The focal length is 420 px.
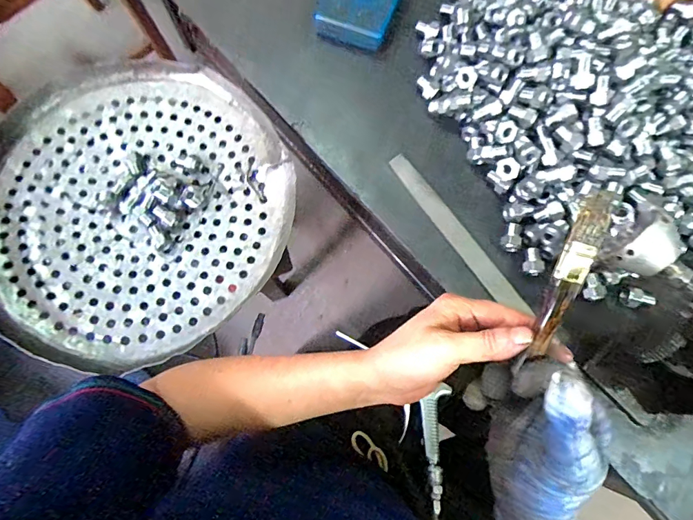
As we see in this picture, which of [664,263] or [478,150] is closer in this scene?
[664,263]

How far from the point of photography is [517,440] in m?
0.295

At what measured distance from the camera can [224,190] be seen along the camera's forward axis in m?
0.547

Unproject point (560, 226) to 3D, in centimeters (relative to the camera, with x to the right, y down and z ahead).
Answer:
(23.1, -3.6, 45.2)

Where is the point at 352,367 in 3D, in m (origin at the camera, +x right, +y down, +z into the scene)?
(0.004, 0.078, 0.306)

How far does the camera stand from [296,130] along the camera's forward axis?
1.718 feet

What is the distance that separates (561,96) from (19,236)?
2.120 feet

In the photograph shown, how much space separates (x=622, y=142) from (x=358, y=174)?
0.282m

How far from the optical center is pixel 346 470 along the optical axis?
1.674 feet

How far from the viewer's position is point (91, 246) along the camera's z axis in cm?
52.5

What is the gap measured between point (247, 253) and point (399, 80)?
292mm

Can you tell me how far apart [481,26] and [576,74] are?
5.94 inches

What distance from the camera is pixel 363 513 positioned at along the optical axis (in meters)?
0.500

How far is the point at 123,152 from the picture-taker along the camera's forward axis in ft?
1.837

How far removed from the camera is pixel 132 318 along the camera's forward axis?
0.498 m

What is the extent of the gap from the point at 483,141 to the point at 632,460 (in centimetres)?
37.4

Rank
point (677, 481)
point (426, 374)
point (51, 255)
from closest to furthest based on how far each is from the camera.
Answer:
1. point (426, 374)
2. point (677, 481)
3. point (51, 255)

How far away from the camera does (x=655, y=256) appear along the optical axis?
0.980 feet

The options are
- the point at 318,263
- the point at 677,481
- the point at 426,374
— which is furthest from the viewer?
the point at 318,263

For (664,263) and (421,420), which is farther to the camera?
(421,420)

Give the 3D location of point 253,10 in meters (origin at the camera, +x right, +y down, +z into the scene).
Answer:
(-0.125, -0.336, 0.566)

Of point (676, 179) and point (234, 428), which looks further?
point (676, 179)

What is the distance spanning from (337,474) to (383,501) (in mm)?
65
